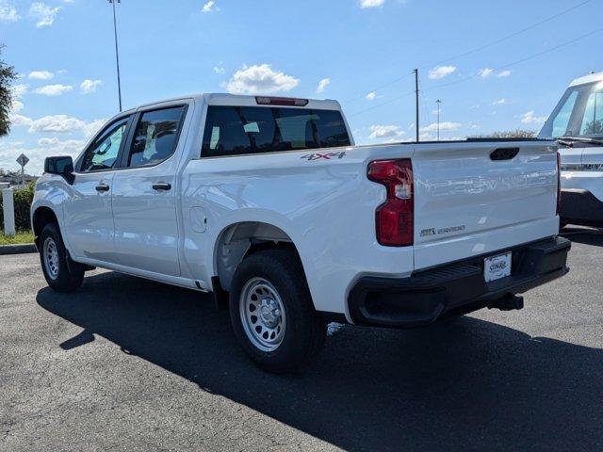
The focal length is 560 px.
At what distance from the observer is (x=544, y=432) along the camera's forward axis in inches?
121

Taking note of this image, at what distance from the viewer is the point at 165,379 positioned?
397 centimetres

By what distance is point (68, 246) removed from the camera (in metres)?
6.19

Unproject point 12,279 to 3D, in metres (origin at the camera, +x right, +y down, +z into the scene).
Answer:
(-3.90, 0.72, 7.61)

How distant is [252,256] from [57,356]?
188cm

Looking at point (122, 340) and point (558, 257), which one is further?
point (122, 340)

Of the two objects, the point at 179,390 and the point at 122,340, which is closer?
the point at 179,390

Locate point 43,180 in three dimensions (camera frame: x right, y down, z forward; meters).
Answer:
(-3.03, -0.54, 6.62)

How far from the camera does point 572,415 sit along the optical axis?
3252 millimetres

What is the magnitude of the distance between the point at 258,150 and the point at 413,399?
251 cm

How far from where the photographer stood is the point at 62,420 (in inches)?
133

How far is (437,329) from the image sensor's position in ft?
16.1

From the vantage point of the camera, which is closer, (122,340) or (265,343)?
(265,343)

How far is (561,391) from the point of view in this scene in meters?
3.59

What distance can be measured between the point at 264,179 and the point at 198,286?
4.12 ft

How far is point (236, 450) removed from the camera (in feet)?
9.82

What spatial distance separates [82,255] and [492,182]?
14.3 ft

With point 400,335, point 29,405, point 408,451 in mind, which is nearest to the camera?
point 408,451

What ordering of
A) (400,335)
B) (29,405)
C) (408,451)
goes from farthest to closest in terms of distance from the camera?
(400,335), (29,405), (408,451)

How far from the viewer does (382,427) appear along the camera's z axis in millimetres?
3178

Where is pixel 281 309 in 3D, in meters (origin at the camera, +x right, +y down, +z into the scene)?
(-0.14, 0.57, 3.84)

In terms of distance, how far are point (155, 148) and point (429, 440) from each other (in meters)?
3.32

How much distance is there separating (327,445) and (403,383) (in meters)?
0.96
